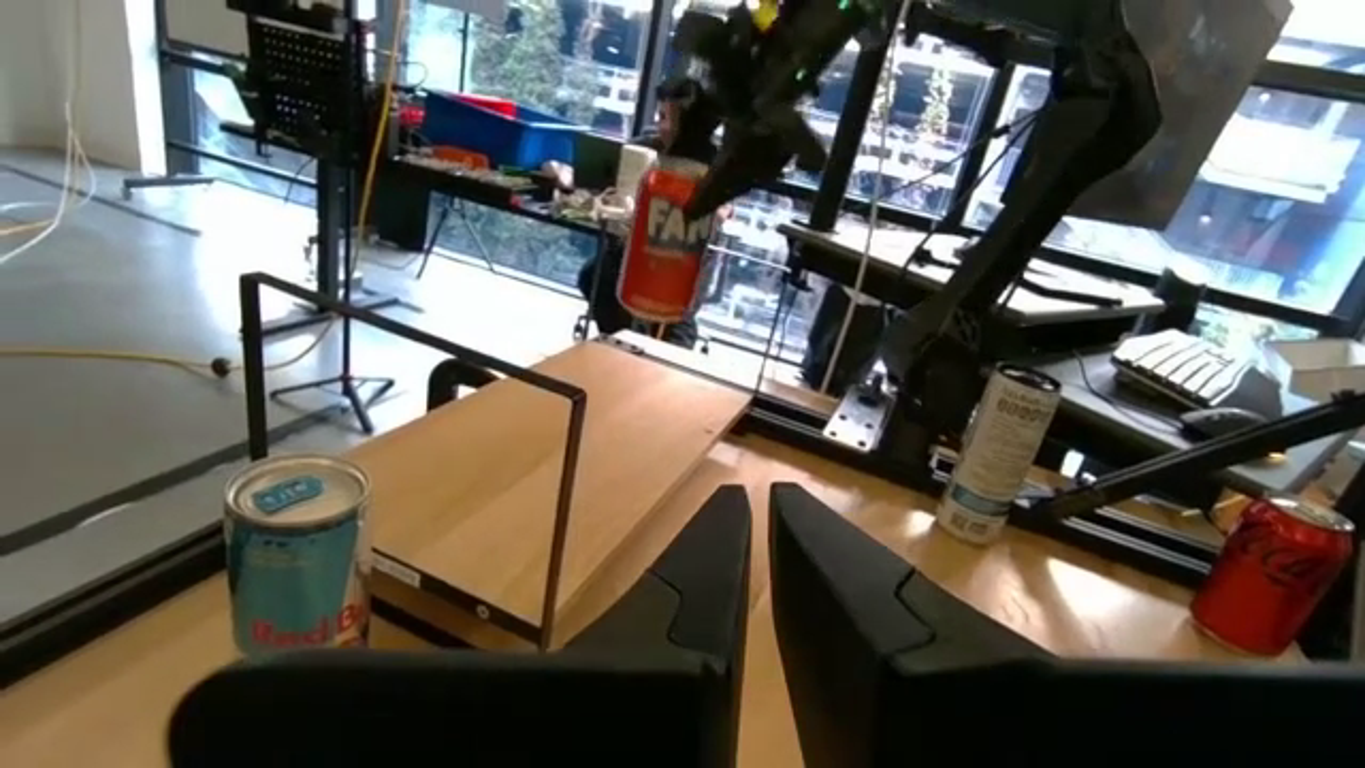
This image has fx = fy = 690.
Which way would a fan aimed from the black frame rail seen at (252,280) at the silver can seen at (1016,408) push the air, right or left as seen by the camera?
Right
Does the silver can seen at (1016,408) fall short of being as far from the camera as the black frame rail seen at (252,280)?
No
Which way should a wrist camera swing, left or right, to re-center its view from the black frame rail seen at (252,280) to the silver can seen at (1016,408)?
Right
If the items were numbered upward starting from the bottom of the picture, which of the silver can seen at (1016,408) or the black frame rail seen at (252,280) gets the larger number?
The black frame rail
